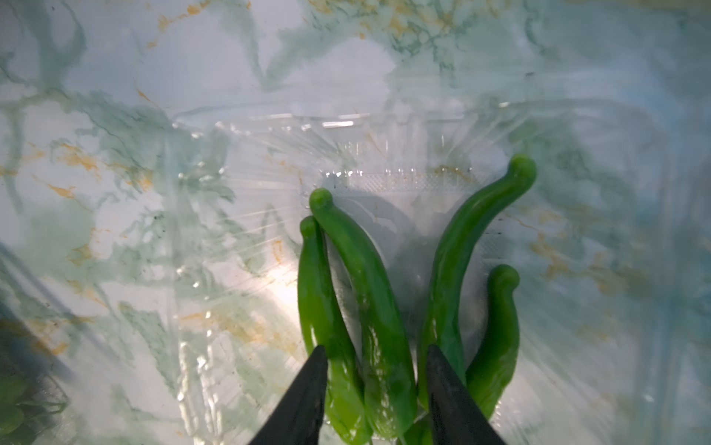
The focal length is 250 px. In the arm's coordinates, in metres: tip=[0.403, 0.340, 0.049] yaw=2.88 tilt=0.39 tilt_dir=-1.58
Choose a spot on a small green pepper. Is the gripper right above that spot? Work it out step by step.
Small green pepper: at (480, 209)
Going straight down, the gripper lands at: (369, 355)
Error right in the image ≈ 0.046 m
Error up in the image ≈ 0.053 m
Image right, in the arm's axes = (cos(yaw), sin(yaw)) = (cos(2.88), sin(2.88)) = (-0.966, 0.259)
Image up, in the arm's axes = (-sin(yaw), cos(yaw)) = (-0.259, -0.966)
Move = error right × image right + error up × image up = 0.046 × (-0.966, 0.259) + 0.053 × (-0.259, -0.966) = (-0.058, -0.039) m
Goal = tip + move = (0.403, 0.340) + (-0.058, -0.039) = (0.345, 0.301) m
Distance to move = √((-0.058)² + (-0.039)²) = 0.070 m
Lined up (within 0.02 m)? 0.070 ≥ 0.02, so no
